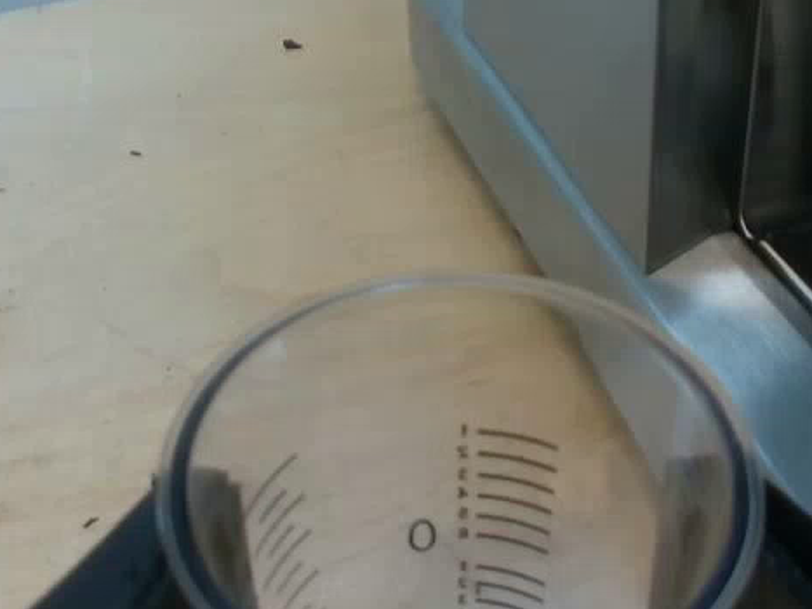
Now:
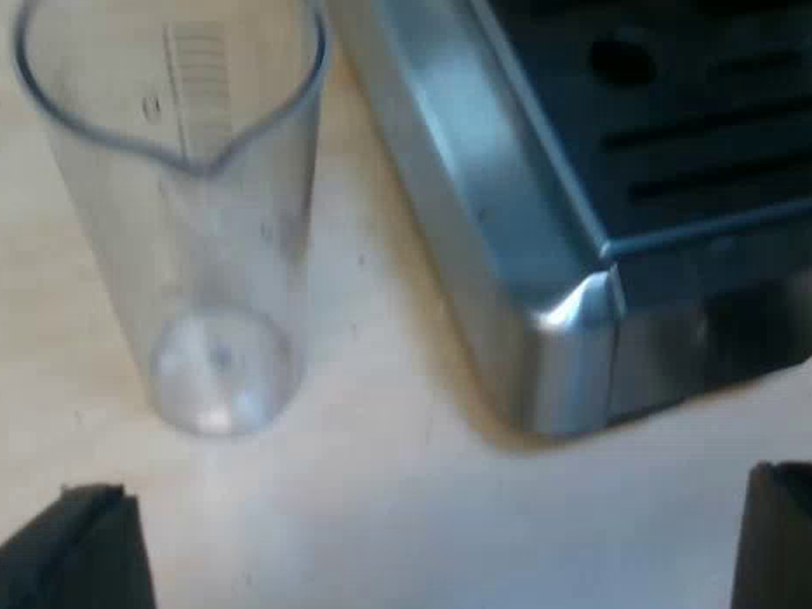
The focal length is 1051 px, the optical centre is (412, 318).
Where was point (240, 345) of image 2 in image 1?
out of view
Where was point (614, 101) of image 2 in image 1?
out of view
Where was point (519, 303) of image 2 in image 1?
out of view
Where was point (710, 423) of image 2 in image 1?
out of view
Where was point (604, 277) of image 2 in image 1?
out of view
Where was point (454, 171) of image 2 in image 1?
out of view
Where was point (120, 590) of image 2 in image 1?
on the gripper
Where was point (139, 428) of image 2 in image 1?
out of view
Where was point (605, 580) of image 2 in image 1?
out of view
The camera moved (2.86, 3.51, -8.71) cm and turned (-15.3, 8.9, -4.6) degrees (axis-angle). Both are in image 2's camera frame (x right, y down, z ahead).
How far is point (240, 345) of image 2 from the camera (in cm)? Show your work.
Match in image 1: out of view, so can't triangulate
Depth: about 23.5 cm
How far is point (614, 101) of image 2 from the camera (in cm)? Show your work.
Match in image 1: out of view, so can't triangulate
Depth: about 25.9 cm
